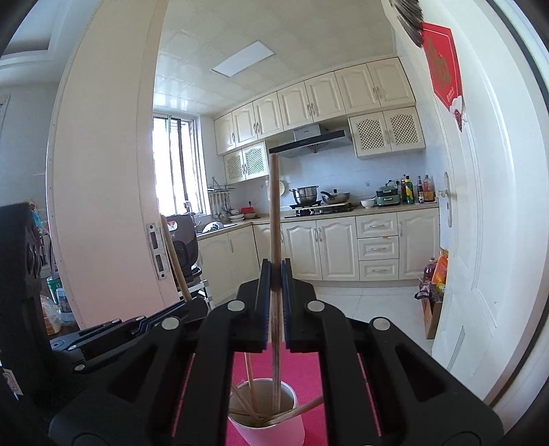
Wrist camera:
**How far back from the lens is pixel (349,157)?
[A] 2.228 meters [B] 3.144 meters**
A

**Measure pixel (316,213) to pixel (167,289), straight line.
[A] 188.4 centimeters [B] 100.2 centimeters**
A

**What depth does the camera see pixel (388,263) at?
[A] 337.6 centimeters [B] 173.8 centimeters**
B

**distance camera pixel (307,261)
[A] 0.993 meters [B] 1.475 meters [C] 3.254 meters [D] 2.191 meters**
D

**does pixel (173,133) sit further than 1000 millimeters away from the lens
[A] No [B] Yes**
B

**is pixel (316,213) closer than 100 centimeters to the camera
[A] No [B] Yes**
A

